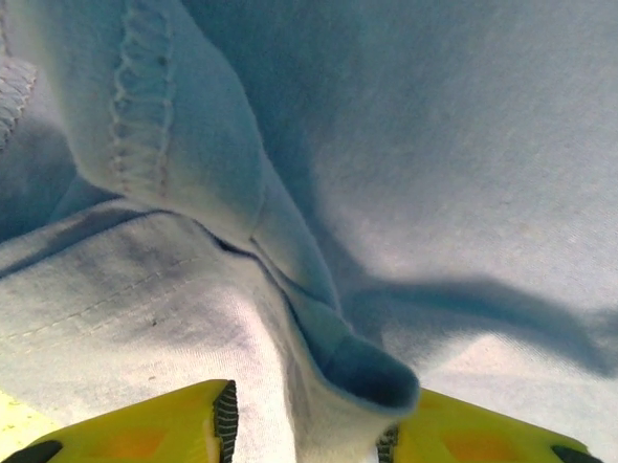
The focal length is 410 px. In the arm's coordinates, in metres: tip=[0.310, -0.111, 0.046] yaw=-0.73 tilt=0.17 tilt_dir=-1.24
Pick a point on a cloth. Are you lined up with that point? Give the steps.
Cloth: at (281, 161)
Going straight down, the gripper lands at: (304, 400)
Gap right in the picture ≈ 0.000 m
Gap up in the picture ≈ 0.043 m
Picture right, in the arm's axes = (cos(yaw), sin(yaw)) = (cos(-0.73), sin(-0.73)) = (0.745, -0.667)
Picture up, in the arm's axes = (-sin(yaw), cos(yaw)) = (0.667, 0.745)
Move = gap right × picture right + gap up × picture up = 0.000 × (0.745, -0.667) + 0.043 × (0.667, 0.745) = (0.029, 0.032) m
New position = tip + move = (0.310, -0.111) + (0.029, 0.032) = (0.339, -0.079) m
Distance to move = √(0.029² + 0.032²) = 0.043 m
Lined up (within 0.02 m)? 0.043 ≥ 0.02, so no
